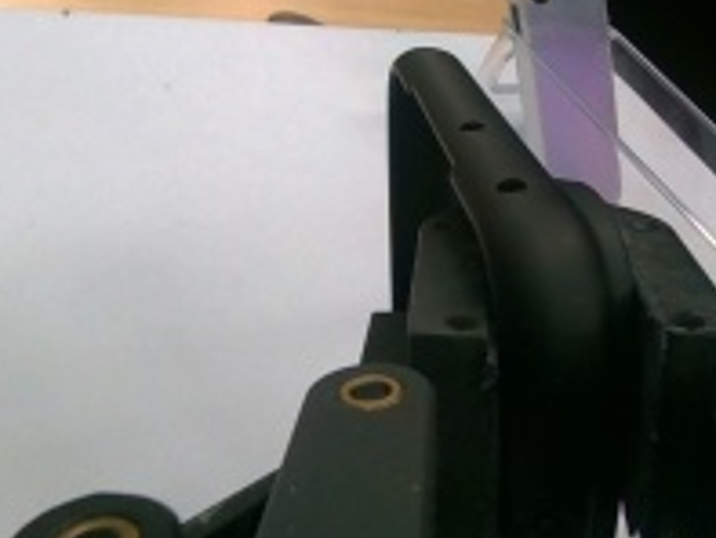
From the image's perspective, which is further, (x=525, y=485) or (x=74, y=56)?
(x=74, y=56)

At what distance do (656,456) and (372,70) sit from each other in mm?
385

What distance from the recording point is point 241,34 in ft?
1.35

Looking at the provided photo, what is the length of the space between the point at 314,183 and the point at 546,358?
27.9cm

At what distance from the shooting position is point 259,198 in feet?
1.09

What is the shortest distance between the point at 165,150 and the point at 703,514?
28.6cm

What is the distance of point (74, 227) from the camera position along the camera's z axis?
28.5 cm

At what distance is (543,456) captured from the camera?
0.08 m

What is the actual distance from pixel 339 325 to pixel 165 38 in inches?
6.84

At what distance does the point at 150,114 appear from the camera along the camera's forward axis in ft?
1.12

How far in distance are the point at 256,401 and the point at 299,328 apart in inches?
1.48

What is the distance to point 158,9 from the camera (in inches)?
17.24

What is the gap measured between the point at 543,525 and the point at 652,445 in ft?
0.06

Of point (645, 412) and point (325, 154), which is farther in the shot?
point (325, 154)

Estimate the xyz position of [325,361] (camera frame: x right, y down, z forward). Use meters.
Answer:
(-0.011, 0.033, 0.287)

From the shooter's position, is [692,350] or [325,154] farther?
[325,154]

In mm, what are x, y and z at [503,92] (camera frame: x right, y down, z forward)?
(78, -94, 413)

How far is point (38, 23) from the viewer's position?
0.35m

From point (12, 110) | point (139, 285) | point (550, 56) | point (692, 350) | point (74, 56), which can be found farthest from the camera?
point (550, 56)

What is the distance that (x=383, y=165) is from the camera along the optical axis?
38.2 cm

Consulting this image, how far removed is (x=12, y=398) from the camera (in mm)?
235

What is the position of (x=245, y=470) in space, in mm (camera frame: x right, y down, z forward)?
(-33, 61, 246)

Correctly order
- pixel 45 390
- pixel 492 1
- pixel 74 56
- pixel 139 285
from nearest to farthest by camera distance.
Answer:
pixel 45 390 → pixel 139 285 → pixel 74 56 → pixel 492 1
